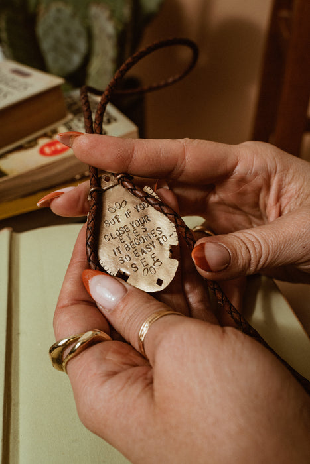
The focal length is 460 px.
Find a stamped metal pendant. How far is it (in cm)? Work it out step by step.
Location: (135, 238)
Endpoints: (104, 174), (158, 290)
Size in the image = √((158 - 104)² + (290 - 174)²) = 128 px
True size ≈ 6.8 cm
Distance from the camera = focal length × true size / size in the image = 460 × 6.8 / 128 = 24.4 cm
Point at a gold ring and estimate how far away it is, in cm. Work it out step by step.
Location: (76, 347)
Endpoints: (50, 359), (103, 332)
Size in the image = √((103 - 50)² + (359 - 332)²) = 59 px
True size ≈ 2.7 cm
Distance from the camera = focal length × true size / size in the image = 460 × 2.7 / 59 = 21.1 cm
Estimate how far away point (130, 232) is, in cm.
24.3
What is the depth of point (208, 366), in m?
0.18
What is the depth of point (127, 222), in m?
0.24
